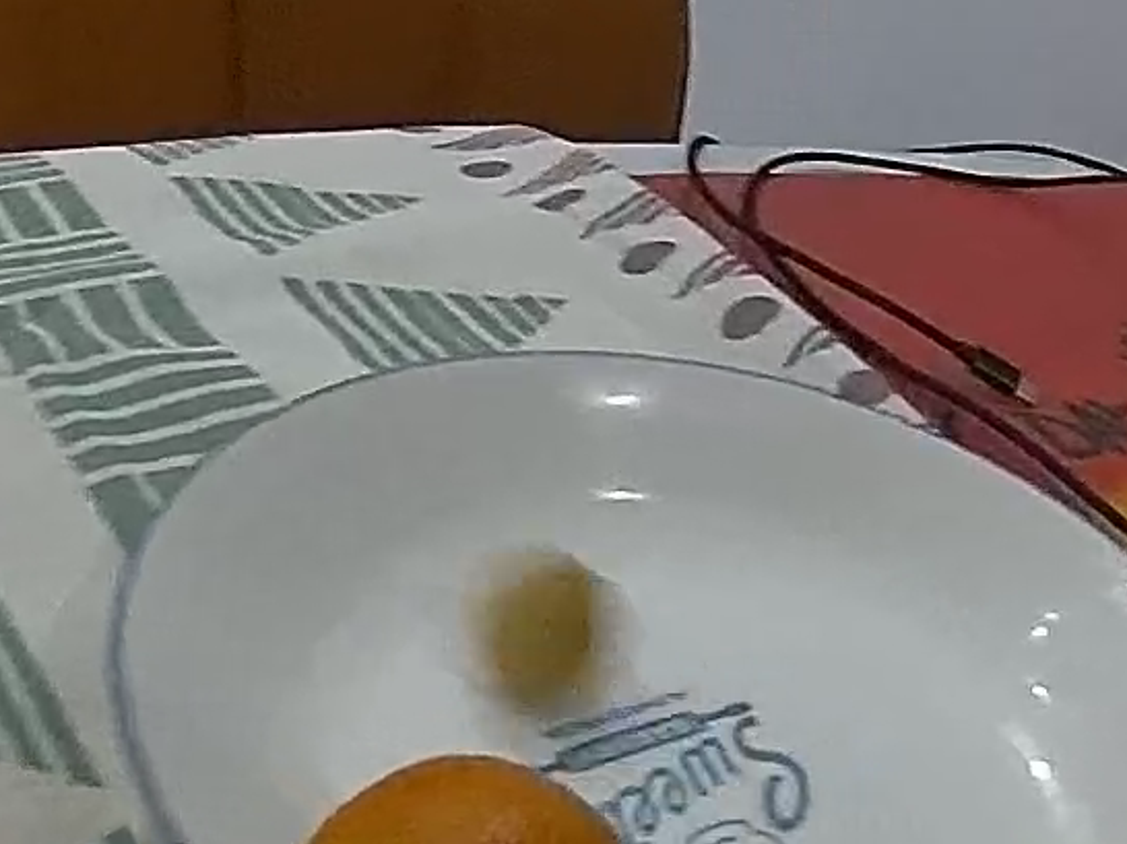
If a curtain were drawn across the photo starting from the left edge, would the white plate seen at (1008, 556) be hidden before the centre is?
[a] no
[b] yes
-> a
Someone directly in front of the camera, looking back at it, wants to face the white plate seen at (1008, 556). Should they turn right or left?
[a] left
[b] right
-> a
